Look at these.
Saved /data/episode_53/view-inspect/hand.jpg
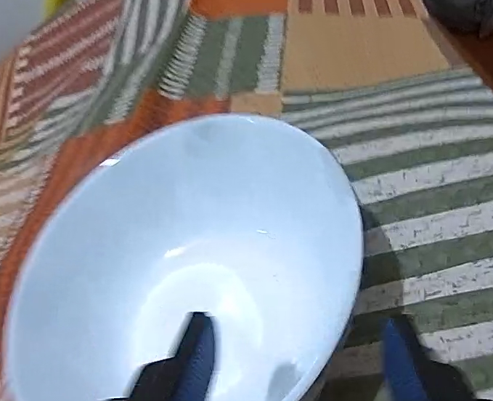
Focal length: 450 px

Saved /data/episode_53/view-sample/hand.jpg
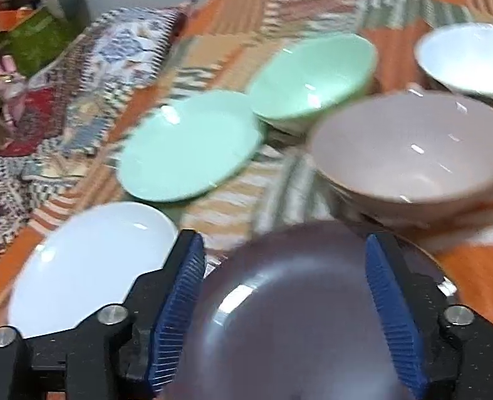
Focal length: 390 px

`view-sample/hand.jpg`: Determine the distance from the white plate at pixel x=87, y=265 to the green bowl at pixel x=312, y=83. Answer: 0.318 metres
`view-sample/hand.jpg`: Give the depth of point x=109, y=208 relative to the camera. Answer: 0.394 metres
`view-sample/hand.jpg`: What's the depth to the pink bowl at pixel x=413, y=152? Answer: 0.300 metres
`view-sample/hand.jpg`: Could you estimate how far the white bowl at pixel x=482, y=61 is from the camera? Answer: 0.351 metres
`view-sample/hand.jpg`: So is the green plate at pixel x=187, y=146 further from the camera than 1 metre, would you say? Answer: No
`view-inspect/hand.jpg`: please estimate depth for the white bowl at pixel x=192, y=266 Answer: 0.212 metres
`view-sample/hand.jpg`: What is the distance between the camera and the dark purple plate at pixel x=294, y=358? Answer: 0.226 metres
